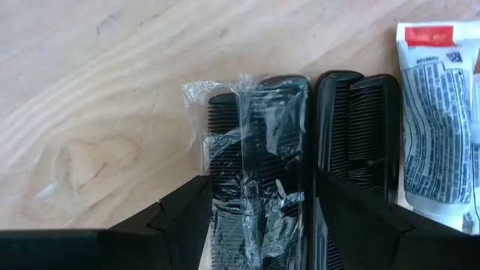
* **the white mini tube near <436, 128> lateral offset from jaws:** Right 0.069 m
* **Image vertical correction to aim the gripper at the white mini tube near <436, 128>:** Up
* **measured depth of the white mini tube near <436, 128>:** 0.097 m
